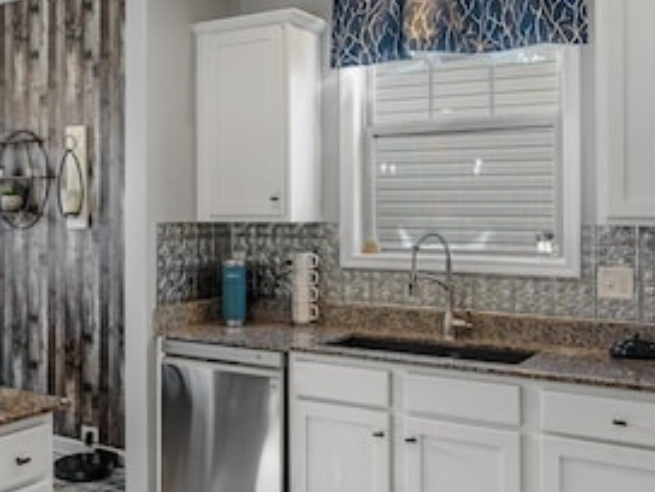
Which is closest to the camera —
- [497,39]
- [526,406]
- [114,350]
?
[526,406]

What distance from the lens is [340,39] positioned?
12.8ft

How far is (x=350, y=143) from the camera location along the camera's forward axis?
3988mm

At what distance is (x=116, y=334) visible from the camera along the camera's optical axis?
4.70 meters

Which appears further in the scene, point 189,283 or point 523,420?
point 189,283

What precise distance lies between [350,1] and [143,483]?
2.44 meters

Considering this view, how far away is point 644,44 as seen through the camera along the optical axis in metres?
3.16

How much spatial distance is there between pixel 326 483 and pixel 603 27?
2.04 meters

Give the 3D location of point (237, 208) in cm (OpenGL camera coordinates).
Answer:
(-44, 18, -386)

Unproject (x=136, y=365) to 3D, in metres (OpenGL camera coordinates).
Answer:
(-0.89, -0.56, -3.70)

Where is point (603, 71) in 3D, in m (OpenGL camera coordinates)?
(0.99, 0.65, -3.22)

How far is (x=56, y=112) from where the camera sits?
483cm

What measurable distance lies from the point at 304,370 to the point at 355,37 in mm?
1575

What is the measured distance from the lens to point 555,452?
9.81ft

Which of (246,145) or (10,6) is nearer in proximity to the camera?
(246,145)

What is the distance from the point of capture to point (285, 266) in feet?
13.6

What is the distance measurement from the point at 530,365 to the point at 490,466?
39cm

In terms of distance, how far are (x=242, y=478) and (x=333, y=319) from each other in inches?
34.7

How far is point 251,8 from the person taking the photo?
13.8ft

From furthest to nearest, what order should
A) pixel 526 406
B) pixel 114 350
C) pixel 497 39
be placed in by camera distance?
pixel 114 350
pixel 497 39
pixel 526 406

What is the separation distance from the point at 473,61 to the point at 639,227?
992 millimetres

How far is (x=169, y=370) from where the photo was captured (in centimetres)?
365
